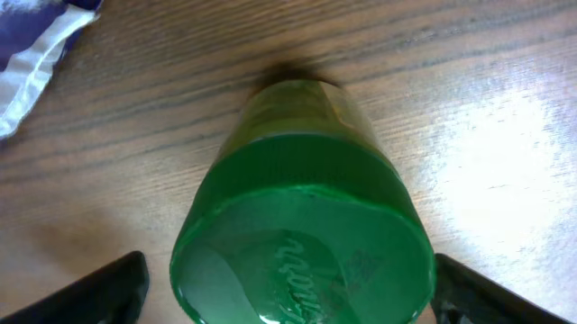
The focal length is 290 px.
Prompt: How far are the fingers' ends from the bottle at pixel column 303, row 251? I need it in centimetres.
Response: 3.3

